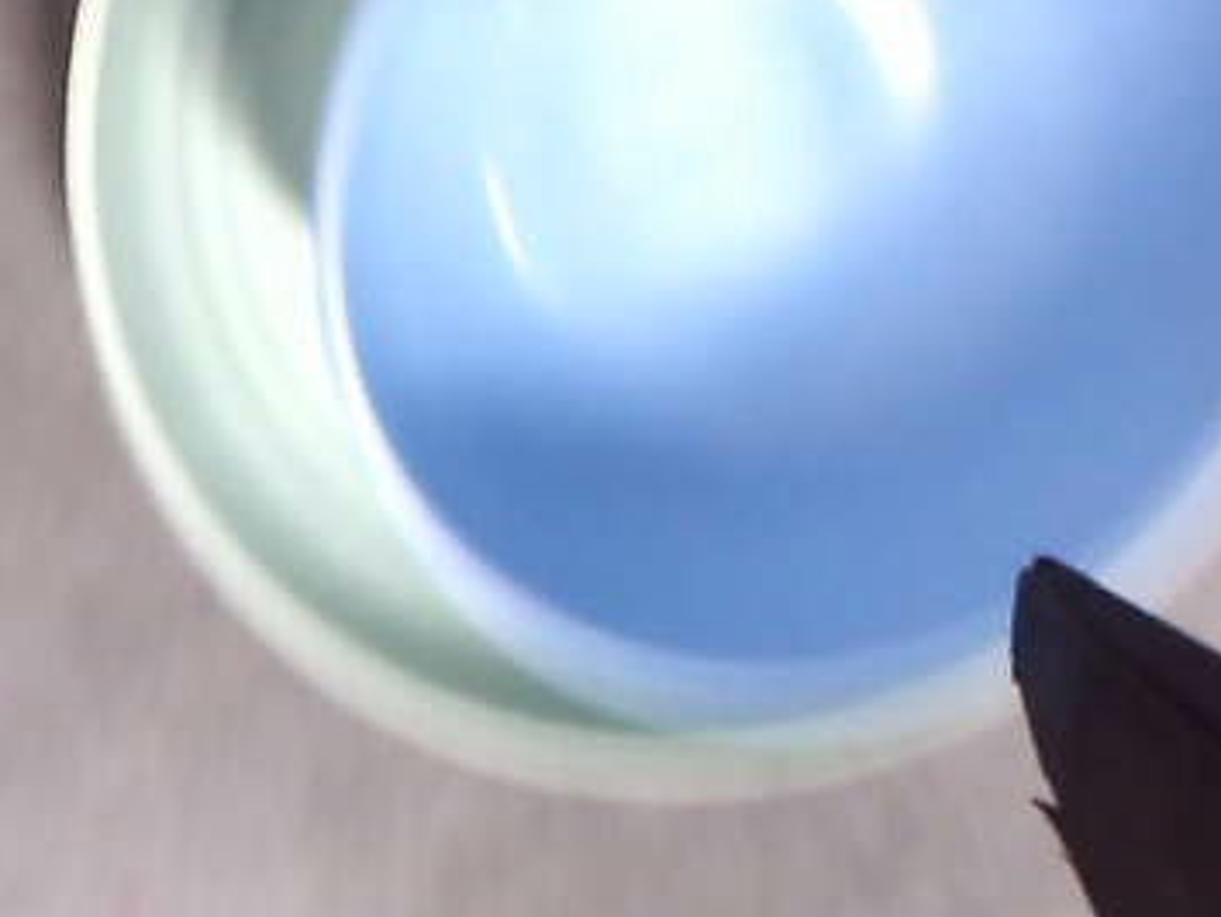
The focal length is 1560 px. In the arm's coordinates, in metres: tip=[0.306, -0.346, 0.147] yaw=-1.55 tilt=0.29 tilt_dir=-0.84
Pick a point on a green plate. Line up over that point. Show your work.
Green plate: at (222, 167)
Spot straight below the gripper: (370, 386)
Gap right in the picture: about -0.015 m
Gap up in the picture: about 0.023 m
Picture right, in the arm's axes = (cos(yaw), sin(yaw)) = (cos(-1.55), sin(-1.55)) = (0.021, -1.000)
Picture up, in the arm's axes = (-sin(yaw), cos(yaw)) = (1.000, 0.021)
Move = gap right * picture right + gap up * picture up = -0.015 * (0.021, -1.000) + 0.023 * (1.000, 0.021) = (0.023, 0.015) m
New position = tip + move = (0.306, -0.346) + (0.023, 0.015) = (0.329, -0.331) m
Distance to move = sqrt(0.023^2 + 0.015^2) = 0.027 m
Lined up before moving (within 0.02 m)? 0.027 >= 0.02, so no
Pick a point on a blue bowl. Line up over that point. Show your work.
Blue bowl: at (836, 132)
Spot straight below the gripper: (370, 386)
Gap right in the picture: about 0.079 m
Gap up in the picture: about 0.024 m
Picture right, in the arm's axes = (cos(yaw), sin(yaw)) = (cos(-1.55), sin(-1.55)) = (0.021, -1.000)
Picture up, in the arm's axes = (-sin(yaw), cos(yaw)) = (1.000, 0.021)
Move = gap right * picture right + gap up * picture up = 0.079 * (0.021, -1.000) + 0.024 * (1.000, 0.021) = (0.026, -0.078) m
New position = tip + move = (0.306, -0.346) + (0.026, -0.078) = (0.332, -0.424) m
Distance to move = sqrt(0.026^2 + (-0.078)^2) = 0.082 m
Lined up before moving (within 0.02 m)? 0.082 >= 0.02, so no
